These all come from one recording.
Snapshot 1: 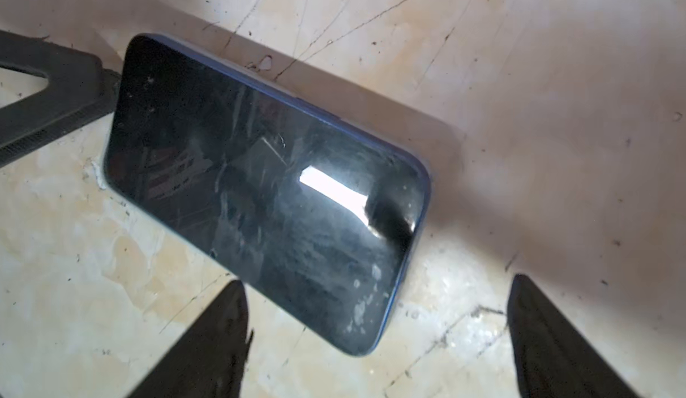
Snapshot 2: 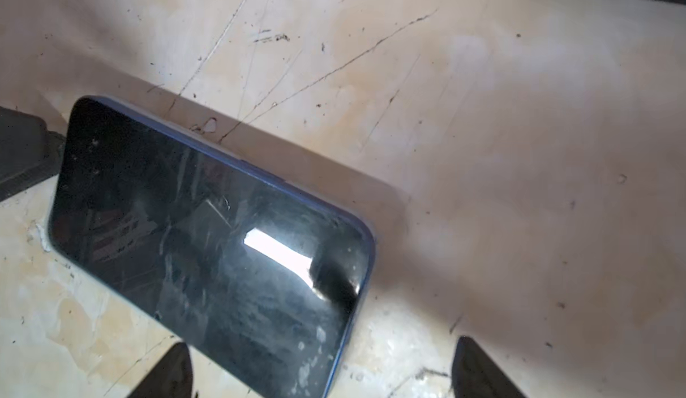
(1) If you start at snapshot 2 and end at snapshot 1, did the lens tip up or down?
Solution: down
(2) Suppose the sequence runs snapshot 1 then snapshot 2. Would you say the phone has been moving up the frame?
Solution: no
